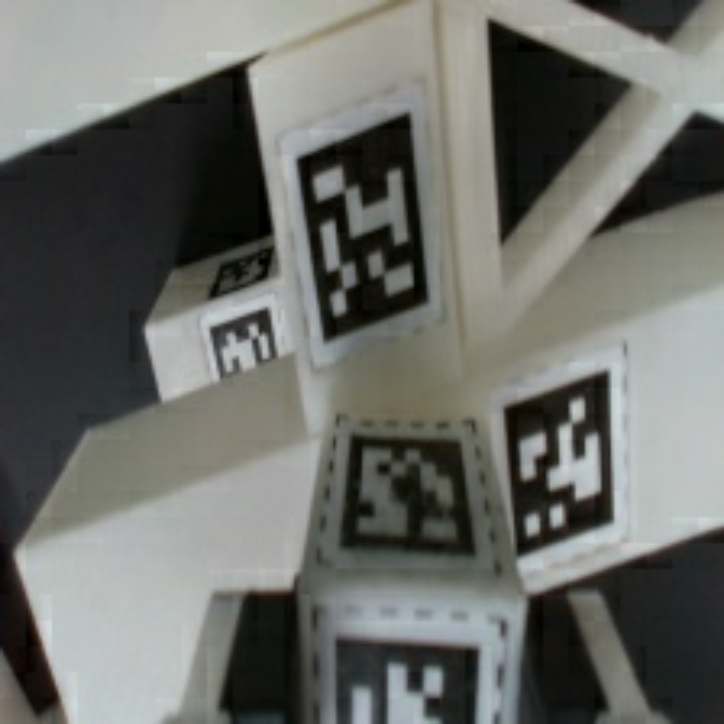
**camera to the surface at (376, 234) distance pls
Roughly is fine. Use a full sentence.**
Along the camera's viewing axis, the surface at (376, 234) is 9 cm out.

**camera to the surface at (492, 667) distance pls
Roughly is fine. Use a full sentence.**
Along the camera's viewing axis, the surface at (492, 667) is 7 cm out.

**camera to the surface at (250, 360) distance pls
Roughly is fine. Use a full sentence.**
Along the camera's viewing axis, the surface at (250, 360) is 17 cm out.

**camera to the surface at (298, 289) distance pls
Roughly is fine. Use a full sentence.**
Along the camera's viewing axis, the surface at (298, 289) is 9 cm out.

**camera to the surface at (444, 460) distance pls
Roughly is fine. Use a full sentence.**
Along the camera's viewing axis, the surface at (444, 460) is 8 cm out.

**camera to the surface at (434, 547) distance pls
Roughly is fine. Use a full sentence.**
Along the camera's viewing axis, the surface at (434, 547) is 7 cm out.

